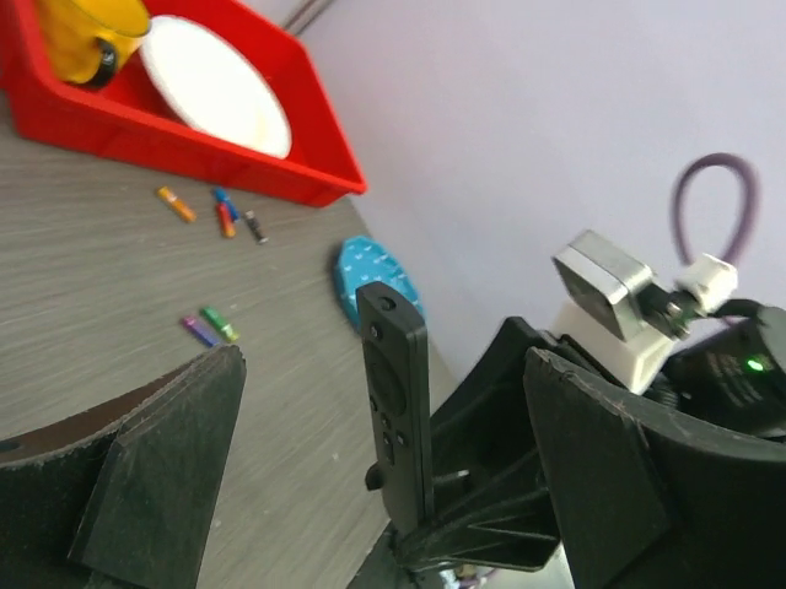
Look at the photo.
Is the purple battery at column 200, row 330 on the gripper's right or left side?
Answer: Left
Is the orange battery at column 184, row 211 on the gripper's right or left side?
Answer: Left
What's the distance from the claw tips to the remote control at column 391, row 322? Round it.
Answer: Around 0.02 m
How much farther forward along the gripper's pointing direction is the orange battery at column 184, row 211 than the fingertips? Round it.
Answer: Around 0.31 m
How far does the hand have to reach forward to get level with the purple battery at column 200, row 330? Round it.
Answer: Around 0.18 m
